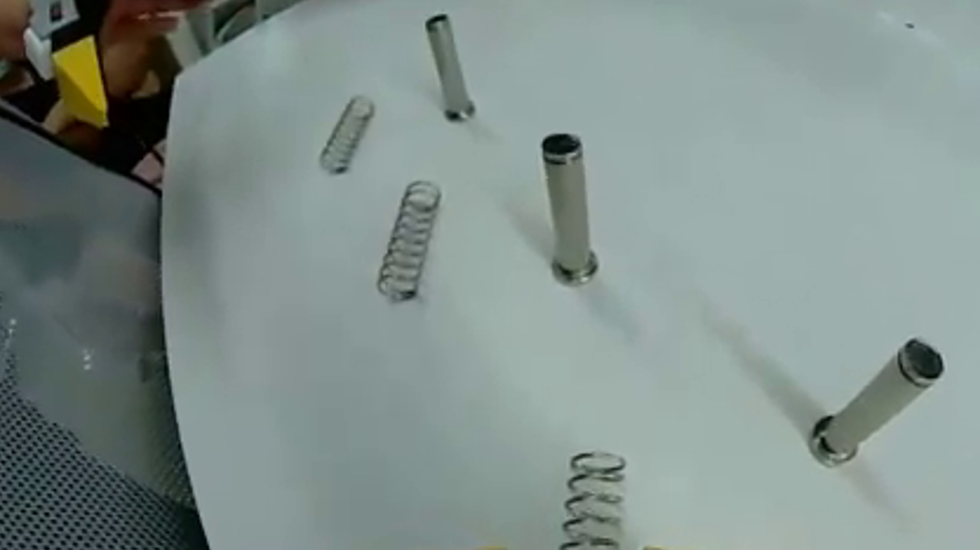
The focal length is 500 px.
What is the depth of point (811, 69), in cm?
25.3
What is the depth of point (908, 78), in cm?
25.3
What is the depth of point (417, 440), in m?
0.152
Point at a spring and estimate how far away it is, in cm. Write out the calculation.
Pixel: (593, 511)
Opposite edges: (561, 541), (620, 549)
Apparent size = sqrt((620 - 561)**2 + (549 - 541)**2) = 60 px
True size ~ 1.7 cm
Distance = focal length * true size / apparent size = 500 * 1.7 / 60 = 14.2 cm
